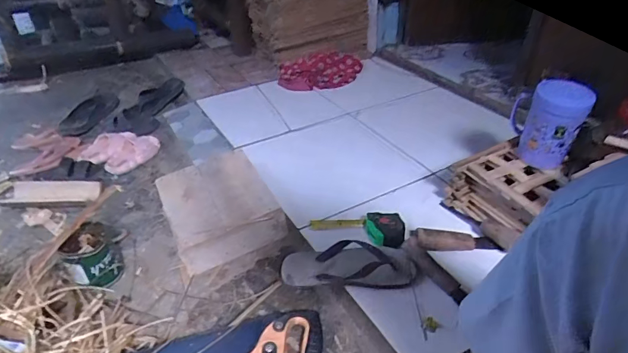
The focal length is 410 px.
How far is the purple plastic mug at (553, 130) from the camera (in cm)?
86.0
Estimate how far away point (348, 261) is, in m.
0.78
